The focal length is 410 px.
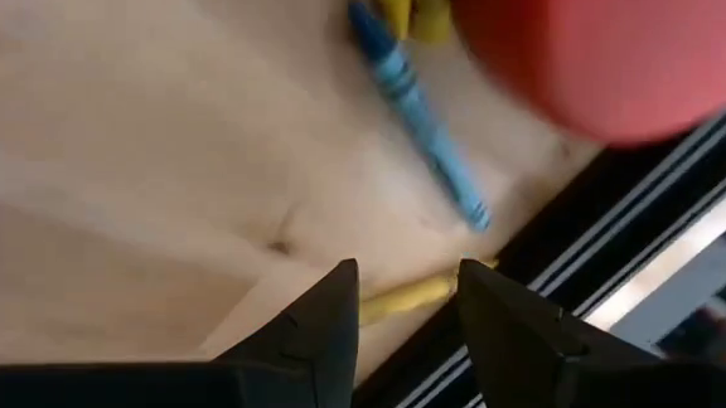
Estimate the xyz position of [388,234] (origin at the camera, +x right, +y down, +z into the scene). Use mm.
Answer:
(9, 11, 146)

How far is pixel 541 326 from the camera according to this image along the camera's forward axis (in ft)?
0.220

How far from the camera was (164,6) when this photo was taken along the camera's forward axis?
0.267 feet

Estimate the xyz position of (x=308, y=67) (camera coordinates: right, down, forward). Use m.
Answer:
(-0.013, -0.033, 0.099)

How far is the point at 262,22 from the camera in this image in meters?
0.090

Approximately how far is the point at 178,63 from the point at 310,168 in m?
0.043

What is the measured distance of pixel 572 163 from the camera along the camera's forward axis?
16.3 cm

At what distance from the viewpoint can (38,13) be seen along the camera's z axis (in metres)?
0.075

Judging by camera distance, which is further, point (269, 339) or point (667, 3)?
point (667, 3)

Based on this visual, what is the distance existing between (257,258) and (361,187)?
39 mm

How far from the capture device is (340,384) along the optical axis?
77 millimetres

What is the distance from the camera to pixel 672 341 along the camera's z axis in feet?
2.993

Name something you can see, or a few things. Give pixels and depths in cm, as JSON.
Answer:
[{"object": "blue crayon", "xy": [419, 112], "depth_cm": 11.6}, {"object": "yellow crayon", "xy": [406, 297], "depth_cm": 16.5}]

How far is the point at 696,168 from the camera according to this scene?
170 millimetres

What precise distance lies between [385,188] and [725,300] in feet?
3.736

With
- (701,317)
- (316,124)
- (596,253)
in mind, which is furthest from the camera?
(701,317)

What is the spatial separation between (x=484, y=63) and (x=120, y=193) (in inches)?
3.88

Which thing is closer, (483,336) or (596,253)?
(483,336)
